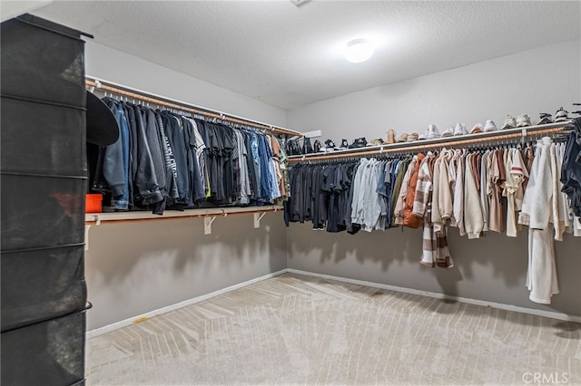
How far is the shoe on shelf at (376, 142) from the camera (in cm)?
353.1
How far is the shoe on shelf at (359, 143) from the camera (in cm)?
365.2
